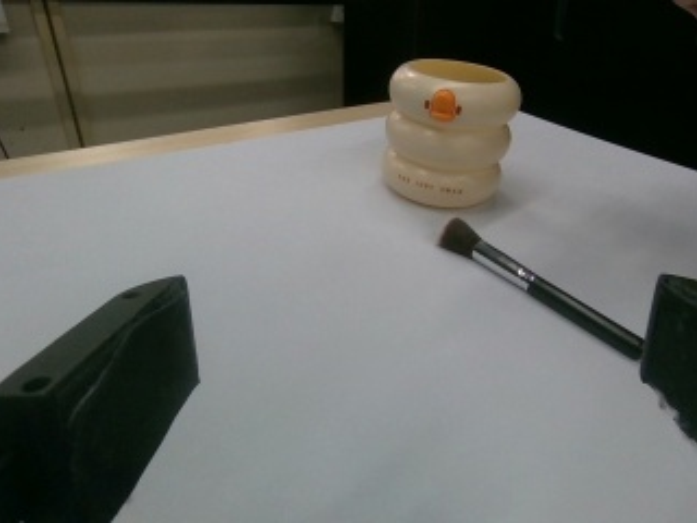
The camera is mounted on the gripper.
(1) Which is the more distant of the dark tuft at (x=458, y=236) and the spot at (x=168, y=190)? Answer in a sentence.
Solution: The spot at (x=168, y=190) is more distant.
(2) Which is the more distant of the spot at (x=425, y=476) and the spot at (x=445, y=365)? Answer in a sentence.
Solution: The spot at (x=445, y=365) is more distant.
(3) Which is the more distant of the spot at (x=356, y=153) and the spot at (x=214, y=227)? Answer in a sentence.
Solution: The spot at (x=356, y=153) is more distant.
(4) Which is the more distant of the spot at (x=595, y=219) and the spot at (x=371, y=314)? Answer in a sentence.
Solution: The spot at (x=595, y=219) is more distant.
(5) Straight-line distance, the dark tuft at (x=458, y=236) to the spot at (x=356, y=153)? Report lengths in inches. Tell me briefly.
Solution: Straight line: 7.2 inches.
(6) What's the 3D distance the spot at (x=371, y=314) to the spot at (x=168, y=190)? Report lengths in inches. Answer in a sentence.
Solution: They're about 8.1 inches apart.
